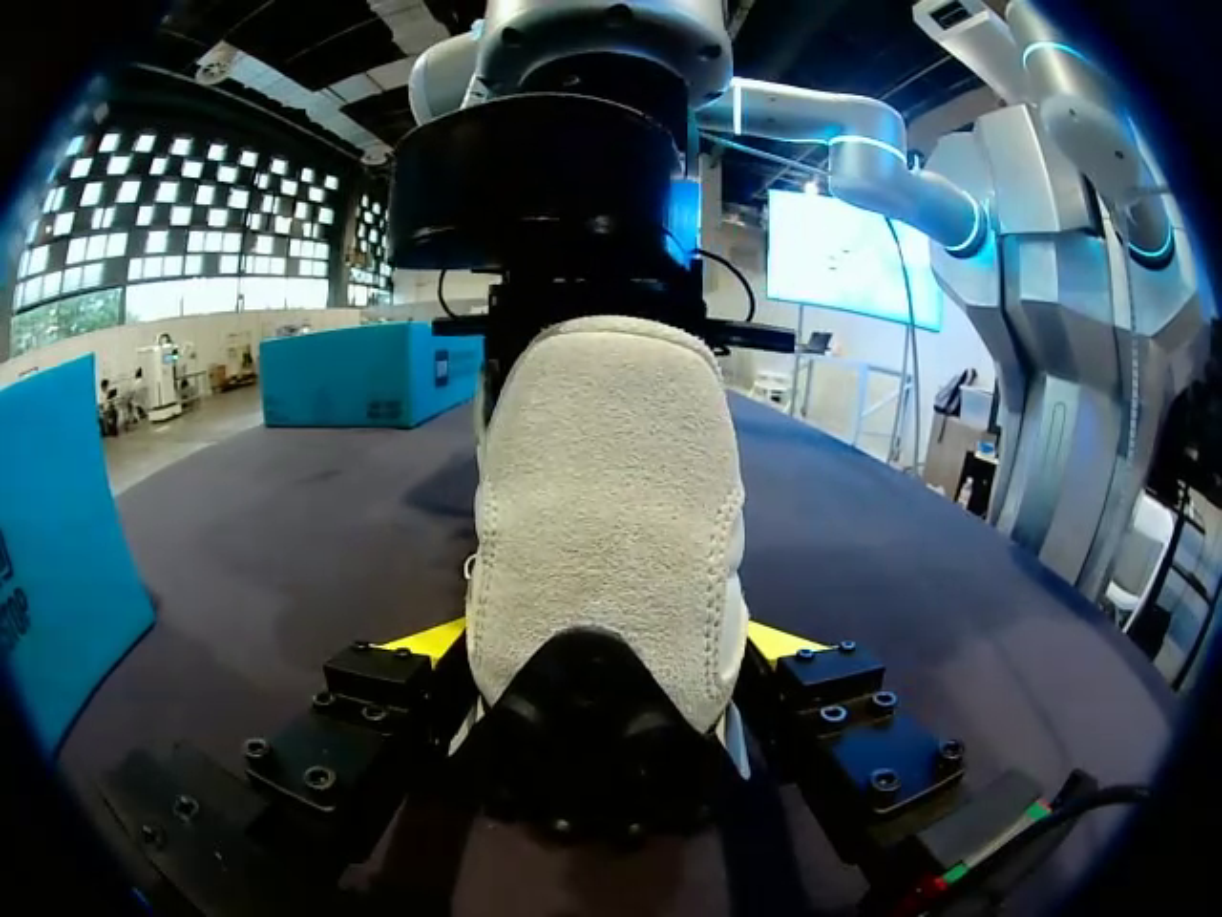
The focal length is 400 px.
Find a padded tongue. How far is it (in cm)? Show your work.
Pixel: (608, 501)
Endpoints: (475, 508), (742, 530)
Size in pixels = sqrt((742 - 475)^2 + (530 - 508)^2) = 268 px
Real size: about 6.2 cm
Depth = focal length * real size / size in pixels = 400 * 6.2 / 268 = 9.3 cm
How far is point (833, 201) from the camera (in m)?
1.54
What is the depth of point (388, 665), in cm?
7.5
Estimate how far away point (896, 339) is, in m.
2.77
